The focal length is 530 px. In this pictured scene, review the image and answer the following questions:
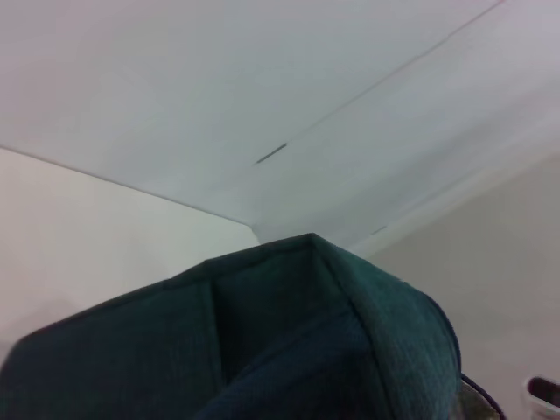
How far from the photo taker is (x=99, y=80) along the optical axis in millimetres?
390

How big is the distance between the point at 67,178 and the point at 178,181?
14.9 cm

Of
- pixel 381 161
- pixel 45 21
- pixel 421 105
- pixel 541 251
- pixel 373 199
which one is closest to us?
pixel 45 21

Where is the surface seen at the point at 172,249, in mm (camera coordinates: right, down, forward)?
(-111, 41, 579)

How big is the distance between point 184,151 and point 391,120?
29.5cm

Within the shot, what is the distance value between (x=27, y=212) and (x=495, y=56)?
1.789 ft

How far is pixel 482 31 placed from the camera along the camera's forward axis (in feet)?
1.879

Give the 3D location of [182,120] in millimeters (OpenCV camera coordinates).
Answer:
(-84, -84, 487)

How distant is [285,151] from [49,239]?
1.048ft

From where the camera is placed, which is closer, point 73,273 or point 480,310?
point 73,273

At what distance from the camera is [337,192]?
0.879 metres

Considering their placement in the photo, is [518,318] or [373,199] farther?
[518,318]

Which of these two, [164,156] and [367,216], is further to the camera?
[367,216]

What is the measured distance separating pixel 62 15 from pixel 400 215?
1017mm

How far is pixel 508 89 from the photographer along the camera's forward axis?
0.771 meters

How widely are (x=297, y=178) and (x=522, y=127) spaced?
494 millimetres

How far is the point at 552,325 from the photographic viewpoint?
55.88 inches

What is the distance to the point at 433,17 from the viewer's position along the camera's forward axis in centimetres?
50.6

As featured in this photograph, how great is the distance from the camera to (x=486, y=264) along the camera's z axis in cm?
146.1

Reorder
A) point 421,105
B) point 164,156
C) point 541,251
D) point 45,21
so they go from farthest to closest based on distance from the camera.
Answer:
point 541,251 → point 421,105 → point 164,156 → point 45,21

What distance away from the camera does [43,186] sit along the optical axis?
1.420ft

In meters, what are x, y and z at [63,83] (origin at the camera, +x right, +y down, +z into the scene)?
(-0.148, -0.091, 0.378)

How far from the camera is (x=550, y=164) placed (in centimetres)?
142.9
